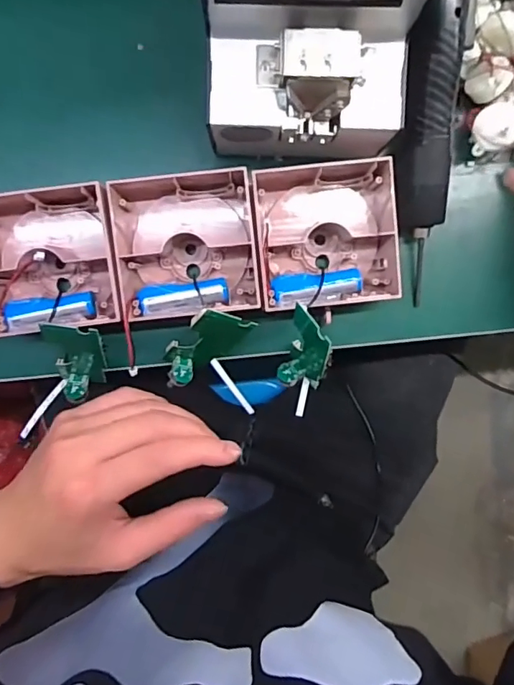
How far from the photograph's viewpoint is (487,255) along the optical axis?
419 millimetres

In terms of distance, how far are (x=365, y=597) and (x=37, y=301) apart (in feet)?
1.456

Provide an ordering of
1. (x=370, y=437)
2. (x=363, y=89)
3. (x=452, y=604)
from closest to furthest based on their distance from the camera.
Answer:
(x=363, y=89) → (x=370, y=437) → (x=452, y=604)

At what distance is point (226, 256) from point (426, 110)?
177mm

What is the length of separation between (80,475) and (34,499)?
0.105 feet

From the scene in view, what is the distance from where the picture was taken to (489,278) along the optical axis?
42.2 cm

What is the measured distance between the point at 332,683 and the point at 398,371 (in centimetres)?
35.9

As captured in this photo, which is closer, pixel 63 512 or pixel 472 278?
pixel 63 512

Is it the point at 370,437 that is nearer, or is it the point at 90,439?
the point at 90,439

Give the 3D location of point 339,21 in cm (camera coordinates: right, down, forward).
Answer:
(5.1, -20.0, 31.8)

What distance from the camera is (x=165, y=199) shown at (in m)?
0.400

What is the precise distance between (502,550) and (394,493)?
76.9 cm

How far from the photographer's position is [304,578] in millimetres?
537

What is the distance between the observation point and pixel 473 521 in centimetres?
118.4

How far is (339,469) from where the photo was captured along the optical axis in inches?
22.14

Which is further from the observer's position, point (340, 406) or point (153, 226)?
point (340, 406)

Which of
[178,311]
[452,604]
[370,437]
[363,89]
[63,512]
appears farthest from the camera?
[452,604]

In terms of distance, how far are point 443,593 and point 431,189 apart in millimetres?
1099

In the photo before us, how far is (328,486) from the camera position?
56.0 cm

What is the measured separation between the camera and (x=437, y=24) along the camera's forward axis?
0.339 meters

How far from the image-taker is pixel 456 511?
1.194m

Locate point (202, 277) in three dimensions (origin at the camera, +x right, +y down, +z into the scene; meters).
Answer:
(-0.043, -0.051, 0.399)

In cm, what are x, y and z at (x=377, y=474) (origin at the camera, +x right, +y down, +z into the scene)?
(13.1, 14.4, 55.6)
